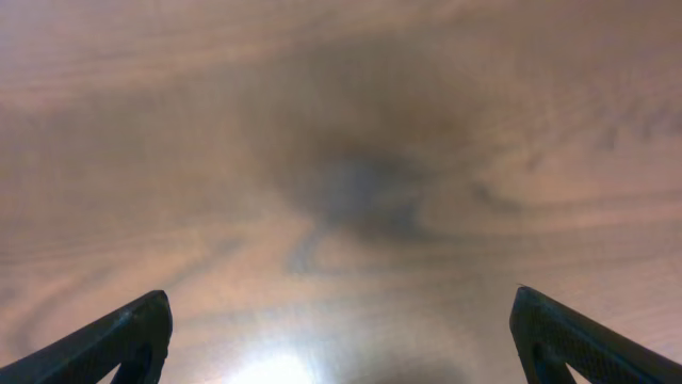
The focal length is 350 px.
Operator: How far is point (274,258) to point (214,117)?
A. 8.6 centimetres
B. 25.6 centimetres
C. 14.8 centimetres
Robot: C
Operator: Depth estimate for point (274,258), please.
A. 18.7 centimetres
B. 29.2 centimetres
C. 12.0 centimetres
D. 7.7 centimetres
Robot: B
Operator: How far back from the lens is point (311,220)?
A. 30.0 centimetres
B. 63.0 centimetres
Robot: A
Operator: How much distance separates the camera from point (616,141)?
A. 30.8 centimetres
B. 18.3 centimetres
C. 10.9 centimetres
D. 51.9 centimetres
Robot: A
Operator: What is the distance between the camera and point (632,290)?
A. 16.3 centimetres
B. 9.8 centimetres
C. 5.8 centimetres
D. 27.3 centimetres
Robot: D
Operator: Could you tell me how far apart point (632,290) and point (444,154) really are?
A. 18.3 centimetres
B. 31.7 centimetres
Robot: A
Operator: For the log: distance between point (616,141) and point (20,282)?
A. 53.9 centimetres
B. 30.2 centimetres
Robot: A
